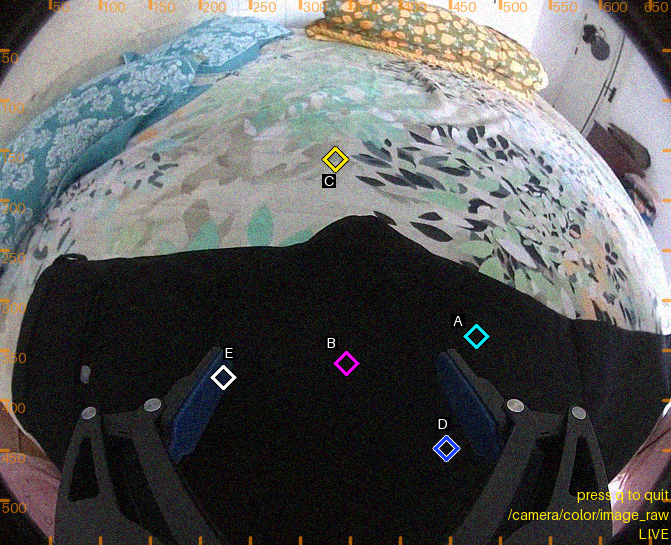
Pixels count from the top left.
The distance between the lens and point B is 14.1cm.
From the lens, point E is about 10.7cm away.
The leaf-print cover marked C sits 27.8cm from the camera.
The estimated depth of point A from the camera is 15.4cm.
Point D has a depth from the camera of 11.7cm.
